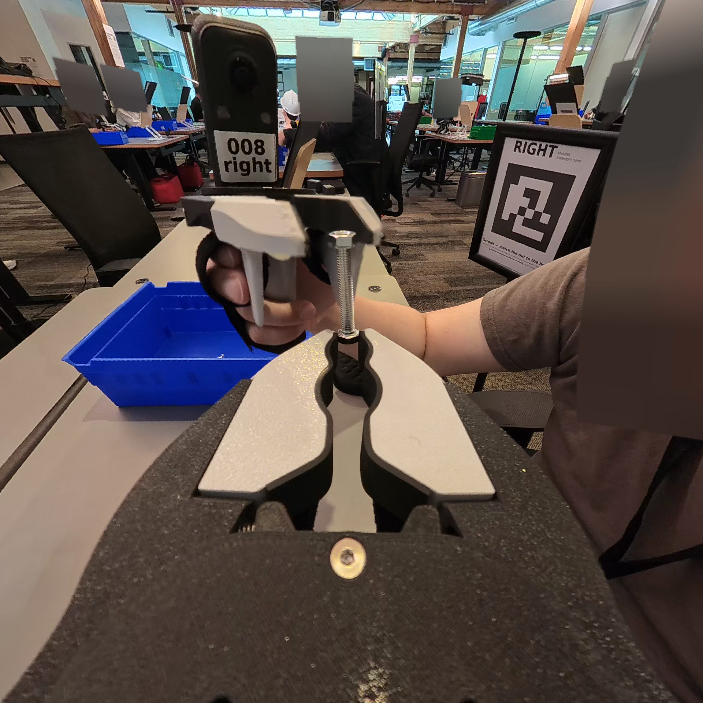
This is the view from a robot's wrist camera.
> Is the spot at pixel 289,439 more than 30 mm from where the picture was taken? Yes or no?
yes
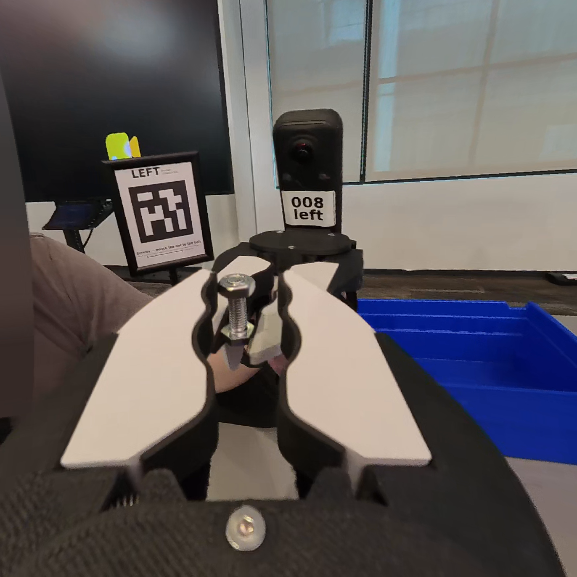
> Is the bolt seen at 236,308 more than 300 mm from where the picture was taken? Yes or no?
no
